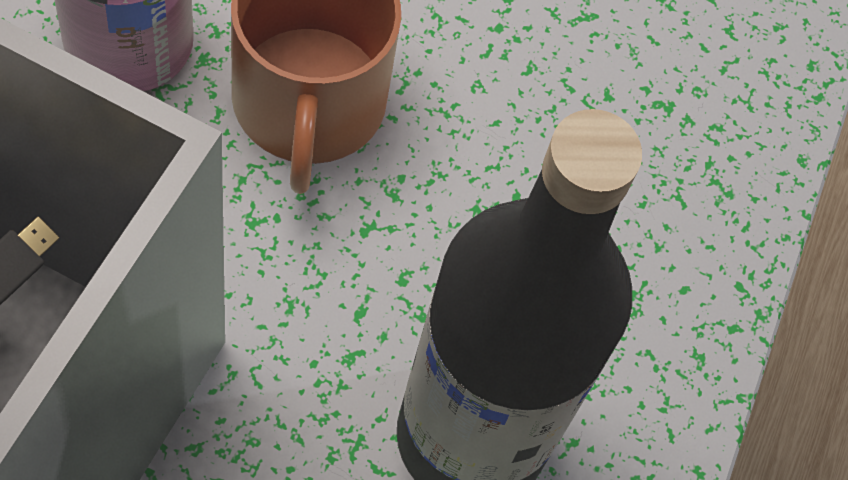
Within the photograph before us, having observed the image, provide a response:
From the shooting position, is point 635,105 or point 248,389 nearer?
point 248,389

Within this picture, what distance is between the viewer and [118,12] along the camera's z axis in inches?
30.49

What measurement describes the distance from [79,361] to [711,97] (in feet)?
1.449

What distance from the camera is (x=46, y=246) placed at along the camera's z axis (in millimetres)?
652

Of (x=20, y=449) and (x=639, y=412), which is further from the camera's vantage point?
(x=639, y=412)

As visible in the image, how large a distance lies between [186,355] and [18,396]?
18.2 cm

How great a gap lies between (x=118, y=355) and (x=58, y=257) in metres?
0.180

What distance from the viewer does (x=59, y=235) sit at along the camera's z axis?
756 mm

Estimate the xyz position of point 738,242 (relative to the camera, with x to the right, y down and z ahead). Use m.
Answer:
(0.167, 0.001, 0.854)

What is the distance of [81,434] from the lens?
2.044 feet

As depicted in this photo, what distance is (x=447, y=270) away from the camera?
2.031 ft

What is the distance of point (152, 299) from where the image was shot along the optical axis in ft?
2.050

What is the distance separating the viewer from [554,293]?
1.902 ft

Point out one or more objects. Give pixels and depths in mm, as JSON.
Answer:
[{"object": "mug", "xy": [312, 53], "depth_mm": 869}, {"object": "bottle", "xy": [524, 314], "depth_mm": 589}]

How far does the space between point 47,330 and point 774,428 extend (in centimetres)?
98.9

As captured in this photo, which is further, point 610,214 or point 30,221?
point 30,221

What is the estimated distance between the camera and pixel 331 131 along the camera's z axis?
81.7cm

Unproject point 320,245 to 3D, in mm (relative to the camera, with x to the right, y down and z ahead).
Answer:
(-53, 3, 827)
